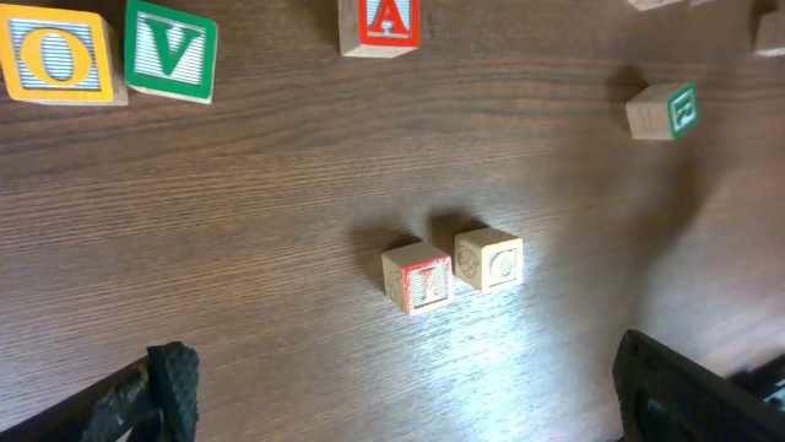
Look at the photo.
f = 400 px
[request] If a vertical line swept across the image from left to right, which would it hit last: the small cube located at <415, 264> or the block located at <169, 36>?
[reply] the small cube
[request] If this photo were flipped vertically, which side would the block located at <169, 36> be on, left or right?
[reply] left
